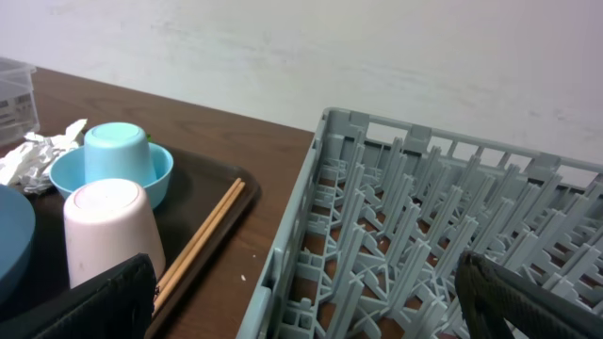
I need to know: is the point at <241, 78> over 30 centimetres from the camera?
Yep
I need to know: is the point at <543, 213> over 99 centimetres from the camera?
Nope
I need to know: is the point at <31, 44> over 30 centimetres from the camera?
Yep
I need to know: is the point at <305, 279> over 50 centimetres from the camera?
Nope
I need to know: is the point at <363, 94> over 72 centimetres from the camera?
Nope
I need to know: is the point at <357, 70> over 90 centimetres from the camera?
Nope
